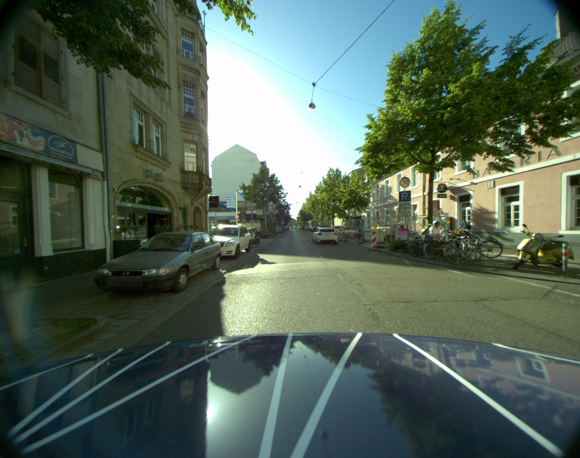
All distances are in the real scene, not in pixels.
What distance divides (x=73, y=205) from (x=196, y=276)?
531cm

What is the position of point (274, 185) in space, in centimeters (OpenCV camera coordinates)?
(-226, -603, 2667)

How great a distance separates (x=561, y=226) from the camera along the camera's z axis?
30.8ft

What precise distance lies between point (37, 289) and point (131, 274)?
3879 mm

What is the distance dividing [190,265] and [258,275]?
247 centimetres

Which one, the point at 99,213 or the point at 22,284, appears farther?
the point at 99,213

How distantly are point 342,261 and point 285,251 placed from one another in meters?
4.99

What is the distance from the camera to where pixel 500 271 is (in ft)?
22.3

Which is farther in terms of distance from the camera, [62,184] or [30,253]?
[62,184]

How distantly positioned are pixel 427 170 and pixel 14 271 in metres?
14.2

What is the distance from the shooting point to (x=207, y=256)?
6399 millimetres

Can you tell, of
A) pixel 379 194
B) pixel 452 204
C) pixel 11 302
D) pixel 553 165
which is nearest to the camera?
pixel 11 302

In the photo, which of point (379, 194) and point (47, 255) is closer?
point (47, 255)

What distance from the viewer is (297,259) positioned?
10.6 m

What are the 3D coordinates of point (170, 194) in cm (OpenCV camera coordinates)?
(-705, -215, 1193)

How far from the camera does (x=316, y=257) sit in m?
10.3

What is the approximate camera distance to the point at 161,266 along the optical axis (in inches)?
179

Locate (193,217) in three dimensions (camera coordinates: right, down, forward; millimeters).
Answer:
(-8110, -1130, 16908)

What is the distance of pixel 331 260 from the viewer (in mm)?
9237

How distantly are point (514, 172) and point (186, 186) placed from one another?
19.2 metres

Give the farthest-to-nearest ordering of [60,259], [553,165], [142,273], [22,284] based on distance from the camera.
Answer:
1. [553,165]
2. [60,259]
3. [22,284]
4. [142,273]

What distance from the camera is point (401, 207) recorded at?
1120 cm

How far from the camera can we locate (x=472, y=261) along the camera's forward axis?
285 inches
